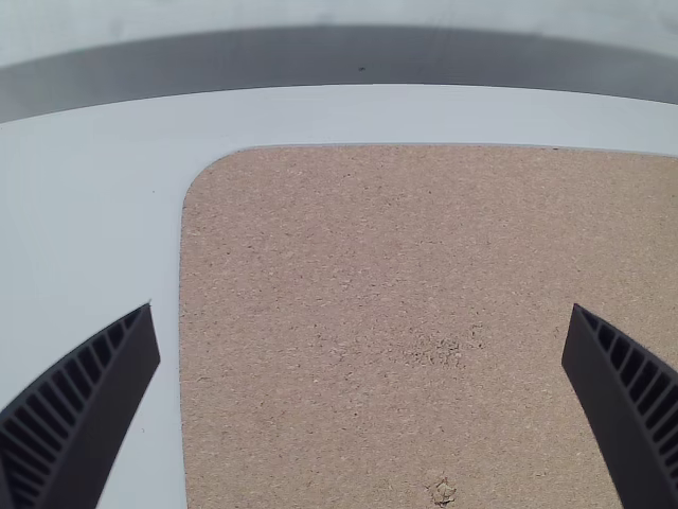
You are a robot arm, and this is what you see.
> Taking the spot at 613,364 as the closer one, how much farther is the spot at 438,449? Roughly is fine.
The spot at 438,449 is farther from the camera than the spot at 613,364 by 0.15 m.
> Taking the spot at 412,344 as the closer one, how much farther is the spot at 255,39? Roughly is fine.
The spot at 255,39 is farther from the camera than the spot at 412,344 by 0.35 m.
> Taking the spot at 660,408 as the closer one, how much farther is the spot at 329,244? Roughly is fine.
The spot at 329,244 is farther from the camera than the spot at 660,408 by 0.20 m.
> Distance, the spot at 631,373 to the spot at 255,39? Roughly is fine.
The spot at 255,39 lies at a distance from the spot at 631,373 of about 0.63 m.
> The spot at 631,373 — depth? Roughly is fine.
The spot at 631,373 lies at roughly 0.11 m from the camera.
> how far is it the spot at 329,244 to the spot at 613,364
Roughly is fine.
The straight-line distance between the spot at 329,244 and the spot at 613,364 is 0.20 m.
